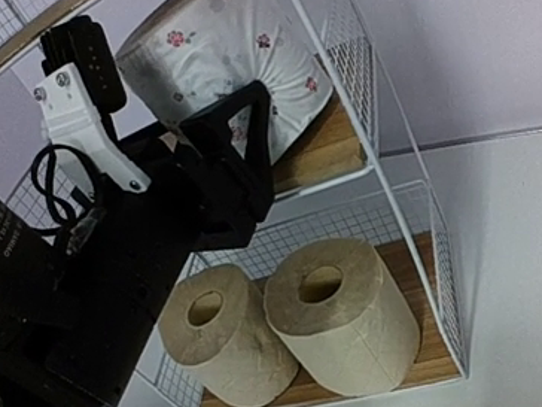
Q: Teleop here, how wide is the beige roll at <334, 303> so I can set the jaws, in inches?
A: 4.1
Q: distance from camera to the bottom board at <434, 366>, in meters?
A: 0.457
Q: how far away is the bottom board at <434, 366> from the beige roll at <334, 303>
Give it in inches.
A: 4.7
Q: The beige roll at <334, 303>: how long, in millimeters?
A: 154
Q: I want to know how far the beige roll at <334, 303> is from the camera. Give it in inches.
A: 16.2
